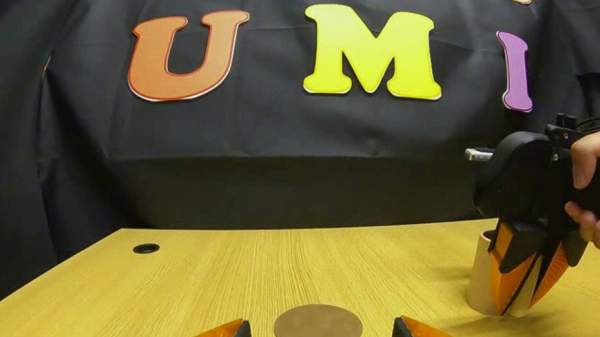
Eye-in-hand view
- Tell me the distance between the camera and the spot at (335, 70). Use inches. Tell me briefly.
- The camera is 25.0 inches from the spot at (335, 70).
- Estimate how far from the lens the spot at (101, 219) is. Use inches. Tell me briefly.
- I'd estimate 22.6 inches.
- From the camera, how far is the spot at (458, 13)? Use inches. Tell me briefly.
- Estimated at 26.3 inches.
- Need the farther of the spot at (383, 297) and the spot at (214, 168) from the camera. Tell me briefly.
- The spot at (214, 168), it's more distant.
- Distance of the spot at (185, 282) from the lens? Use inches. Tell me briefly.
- Its depth is about 13.4 inches.
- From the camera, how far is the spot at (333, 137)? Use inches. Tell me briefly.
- 24.7 inches or so.
